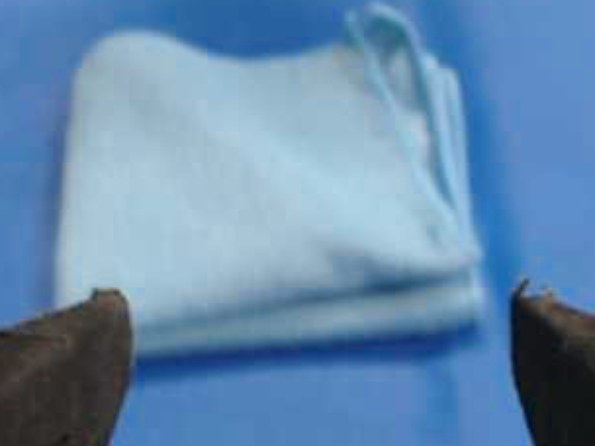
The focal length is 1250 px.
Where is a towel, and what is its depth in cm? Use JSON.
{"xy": [265, 190], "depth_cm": 44.7}
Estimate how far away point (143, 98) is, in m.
0.481
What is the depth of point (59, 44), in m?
0.540
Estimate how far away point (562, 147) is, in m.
0.475
